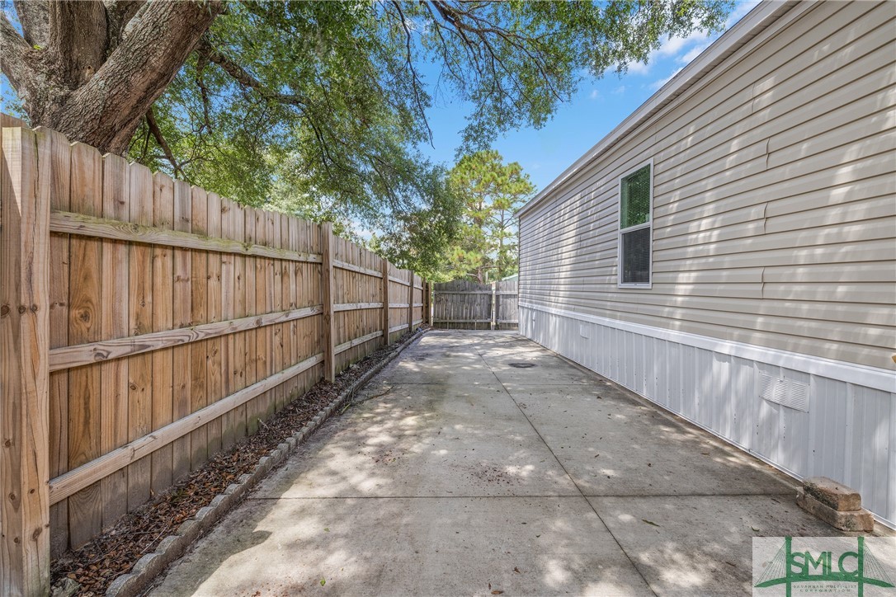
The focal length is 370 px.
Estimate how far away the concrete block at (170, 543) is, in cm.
186.0
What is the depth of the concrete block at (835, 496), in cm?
224.4
